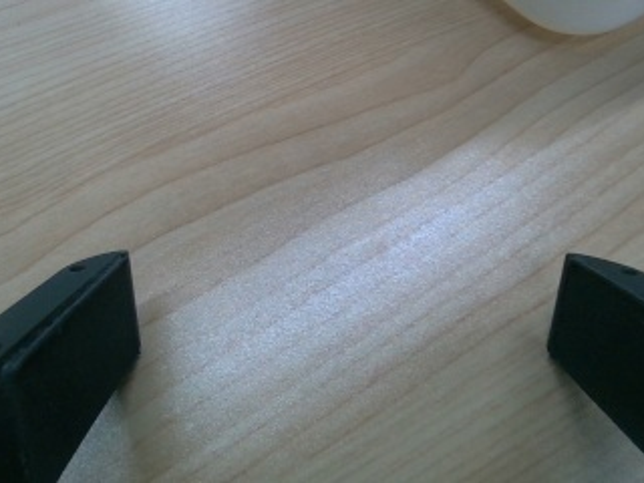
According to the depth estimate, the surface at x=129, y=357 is 9.2 cm from the camera.
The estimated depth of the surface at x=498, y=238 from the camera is 11.4 cm.
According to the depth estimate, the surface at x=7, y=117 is 13.0 cm from the camera.
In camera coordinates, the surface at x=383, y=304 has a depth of 10.5 cm.
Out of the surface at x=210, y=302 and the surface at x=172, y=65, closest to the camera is the surface at x=210, y=302.
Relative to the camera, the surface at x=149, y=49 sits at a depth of 14.3 cm.
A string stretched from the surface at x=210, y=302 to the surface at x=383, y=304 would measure 4.2 cm.
